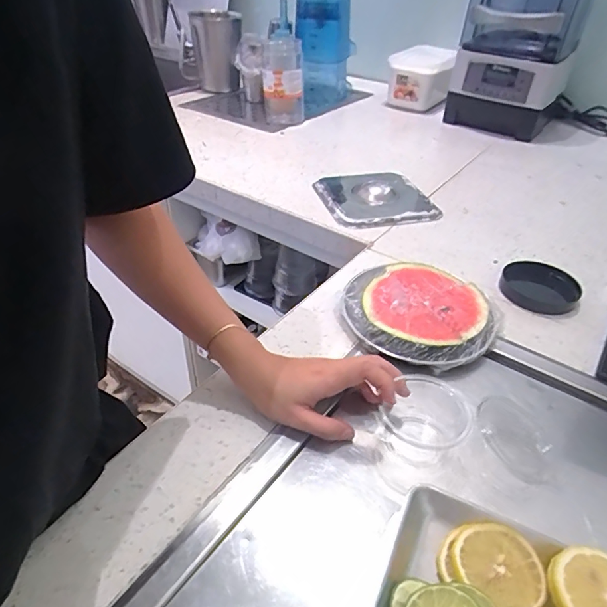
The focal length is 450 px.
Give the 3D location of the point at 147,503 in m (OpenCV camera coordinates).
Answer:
(-0.117, 0.150, 0.341)

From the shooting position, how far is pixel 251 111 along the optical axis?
1.137 meters

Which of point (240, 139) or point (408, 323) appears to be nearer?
point (408, 323)

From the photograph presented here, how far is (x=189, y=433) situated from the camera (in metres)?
0.390

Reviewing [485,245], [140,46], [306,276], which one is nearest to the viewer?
[140,46]

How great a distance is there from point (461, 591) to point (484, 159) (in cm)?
76.4

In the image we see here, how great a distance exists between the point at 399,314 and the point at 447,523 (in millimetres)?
212

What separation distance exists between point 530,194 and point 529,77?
0.285 m

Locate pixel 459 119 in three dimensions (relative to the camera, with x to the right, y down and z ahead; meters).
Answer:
(0.364, -0.427, 1.058)

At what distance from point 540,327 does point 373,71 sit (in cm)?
94.4

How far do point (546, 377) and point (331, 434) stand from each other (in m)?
0.233

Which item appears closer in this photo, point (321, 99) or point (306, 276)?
point (306, 276)

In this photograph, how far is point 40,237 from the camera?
22.7cm

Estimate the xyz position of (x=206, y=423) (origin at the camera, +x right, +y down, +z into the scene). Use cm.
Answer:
(-8.5, 10.5, 39.8)

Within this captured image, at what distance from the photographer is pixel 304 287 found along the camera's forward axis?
93.2cm

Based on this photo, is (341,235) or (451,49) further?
(451,49)

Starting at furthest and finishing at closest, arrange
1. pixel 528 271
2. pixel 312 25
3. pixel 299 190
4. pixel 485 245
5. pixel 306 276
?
pixel 312 25
pixel 306 276
pixel 299 190
pixel 485 245
pixel 528 271

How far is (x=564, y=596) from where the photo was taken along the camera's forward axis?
0.271 metres

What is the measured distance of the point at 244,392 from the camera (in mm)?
397

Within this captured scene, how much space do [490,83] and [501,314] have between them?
0.755 meters

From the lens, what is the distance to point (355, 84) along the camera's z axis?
1.276 meters

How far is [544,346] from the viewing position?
480 mm

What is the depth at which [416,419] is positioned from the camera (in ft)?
1.343
